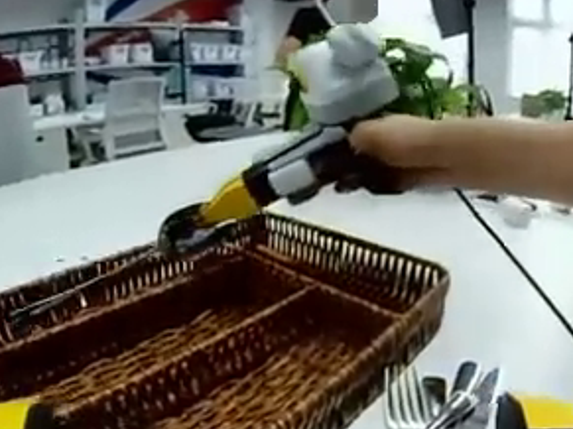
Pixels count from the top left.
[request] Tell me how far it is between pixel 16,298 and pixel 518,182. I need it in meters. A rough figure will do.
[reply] 0.42 m.
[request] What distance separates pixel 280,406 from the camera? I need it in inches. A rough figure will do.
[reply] 10 in.
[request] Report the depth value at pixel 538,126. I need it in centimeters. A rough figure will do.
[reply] 28 cm.
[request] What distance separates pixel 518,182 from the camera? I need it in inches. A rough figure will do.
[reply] 12 in.
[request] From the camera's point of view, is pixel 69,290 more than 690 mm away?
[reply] No.
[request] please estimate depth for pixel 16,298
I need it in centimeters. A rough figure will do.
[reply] 29 cm.
